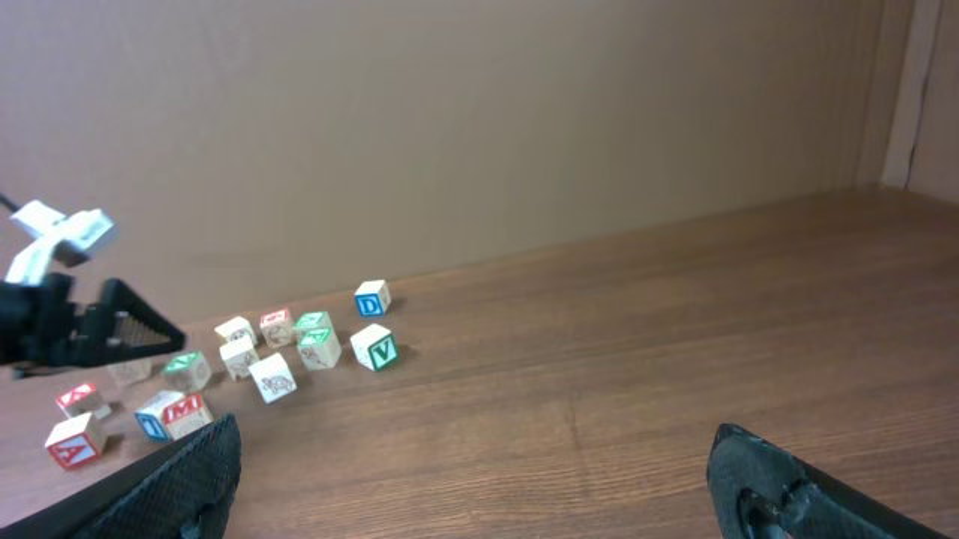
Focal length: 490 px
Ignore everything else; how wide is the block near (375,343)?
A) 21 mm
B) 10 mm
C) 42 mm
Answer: C
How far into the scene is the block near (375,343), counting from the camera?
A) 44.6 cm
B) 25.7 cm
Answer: A
